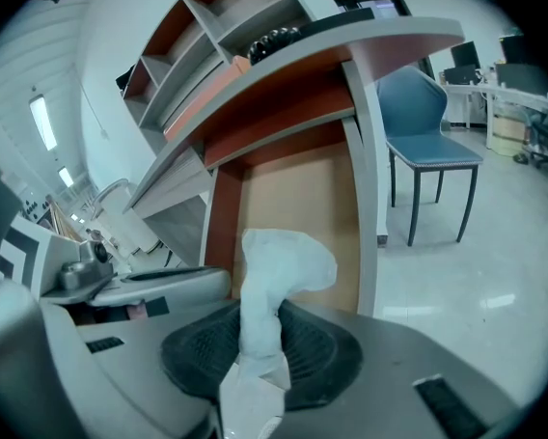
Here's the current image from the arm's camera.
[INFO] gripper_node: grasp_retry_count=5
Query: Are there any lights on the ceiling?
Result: Yes, there are.
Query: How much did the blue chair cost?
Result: I can't tell the chair's price from the picture.
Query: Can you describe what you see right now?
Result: I see a tilted, wide-angle view of an office-like room, with my gripper holding something whitish in front of an open drawer or compartment of a desk, and a blue chair to the right.
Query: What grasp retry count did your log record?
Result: 5 retries.
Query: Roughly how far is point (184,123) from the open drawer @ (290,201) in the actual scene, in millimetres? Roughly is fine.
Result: 262 mm
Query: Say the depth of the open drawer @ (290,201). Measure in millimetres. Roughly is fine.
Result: 197 mm
